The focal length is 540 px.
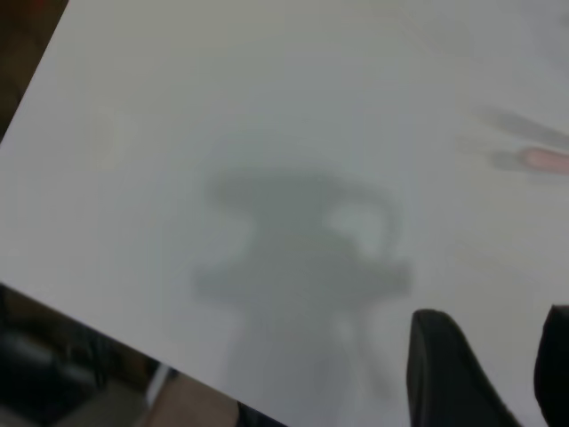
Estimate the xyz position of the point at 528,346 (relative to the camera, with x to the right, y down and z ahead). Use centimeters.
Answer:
(17.5, 9.3, 40.5)

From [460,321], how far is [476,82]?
0.18 metres

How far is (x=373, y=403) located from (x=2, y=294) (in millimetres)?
1016

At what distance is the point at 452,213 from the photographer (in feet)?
1.35

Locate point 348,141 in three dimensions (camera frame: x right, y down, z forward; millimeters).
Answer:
(44, -60, 416)

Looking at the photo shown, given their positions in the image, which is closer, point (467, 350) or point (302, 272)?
point (467, 350)

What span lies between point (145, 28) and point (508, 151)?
0.29 m

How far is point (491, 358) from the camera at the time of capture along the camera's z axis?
406mm

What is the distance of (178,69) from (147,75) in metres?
0.03

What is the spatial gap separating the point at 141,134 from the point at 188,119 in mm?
39

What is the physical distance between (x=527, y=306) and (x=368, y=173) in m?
0.15

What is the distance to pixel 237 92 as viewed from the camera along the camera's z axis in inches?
16.62

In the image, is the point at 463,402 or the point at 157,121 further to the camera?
the point at 157,121

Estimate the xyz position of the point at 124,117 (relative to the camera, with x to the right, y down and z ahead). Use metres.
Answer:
(-0.129, -0.079, 0.426)

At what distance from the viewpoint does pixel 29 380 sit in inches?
45.44

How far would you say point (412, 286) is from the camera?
41.0 cm

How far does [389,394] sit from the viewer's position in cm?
40.9

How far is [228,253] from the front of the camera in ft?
1.37

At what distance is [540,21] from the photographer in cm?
41.3

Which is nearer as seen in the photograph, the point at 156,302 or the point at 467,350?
the point at 467,350

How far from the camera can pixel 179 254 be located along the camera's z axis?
0.42 metres
